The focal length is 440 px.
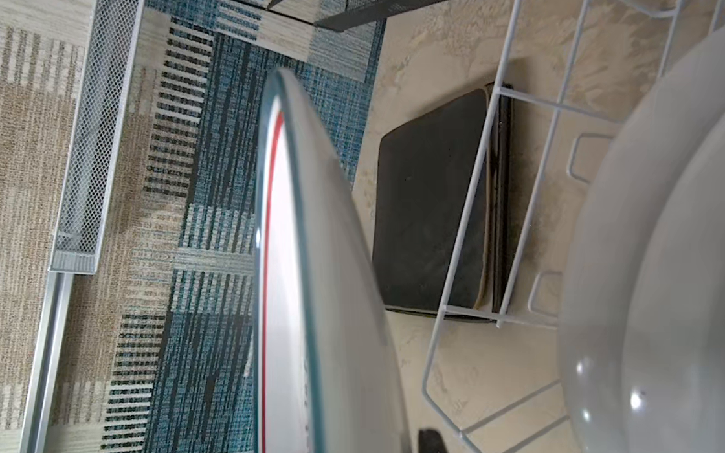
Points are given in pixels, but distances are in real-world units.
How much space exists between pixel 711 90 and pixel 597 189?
0.128 ft

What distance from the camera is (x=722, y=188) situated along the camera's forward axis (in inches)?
4.10

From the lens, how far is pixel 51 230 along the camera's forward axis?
2.140 ft

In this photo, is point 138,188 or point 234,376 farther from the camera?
point 234,376

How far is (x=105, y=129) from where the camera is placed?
616mm

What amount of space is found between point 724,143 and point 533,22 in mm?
350

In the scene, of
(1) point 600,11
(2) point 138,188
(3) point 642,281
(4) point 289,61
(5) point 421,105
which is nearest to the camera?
(3) point 642,281

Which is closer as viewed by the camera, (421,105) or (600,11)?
(600,11)

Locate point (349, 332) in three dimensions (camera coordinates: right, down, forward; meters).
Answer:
(-0.002, 0.017, 0.078)

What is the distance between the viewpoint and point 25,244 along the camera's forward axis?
64.3 centimetres

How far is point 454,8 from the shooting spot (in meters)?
0.530

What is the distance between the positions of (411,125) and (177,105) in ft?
1.254

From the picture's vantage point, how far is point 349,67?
0.772 meters

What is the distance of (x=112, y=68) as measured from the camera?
0.608 m

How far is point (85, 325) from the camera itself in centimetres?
69.8

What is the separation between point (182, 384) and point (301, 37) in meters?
0.584

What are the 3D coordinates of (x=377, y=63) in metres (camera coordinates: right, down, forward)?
(0.029, -0.279, 0.790)

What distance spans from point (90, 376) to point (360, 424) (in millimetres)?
789

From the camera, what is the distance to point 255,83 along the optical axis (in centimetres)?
71.6

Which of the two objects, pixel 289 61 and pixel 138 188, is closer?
pixel 138 188

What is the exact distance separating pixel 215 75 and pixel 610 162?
0.669 m

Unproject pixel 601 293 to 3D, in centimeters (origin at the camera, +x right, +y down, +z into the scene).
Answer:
(7.3, 1.9, 12.8)

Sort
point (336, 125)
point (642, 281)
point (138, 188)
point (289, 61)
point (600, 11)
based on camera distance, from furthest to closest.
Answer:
1. point (336, 125)
2. point (289, 61)
3. point (138, 188)
4. point (600, 11)
5. point (642, 281)
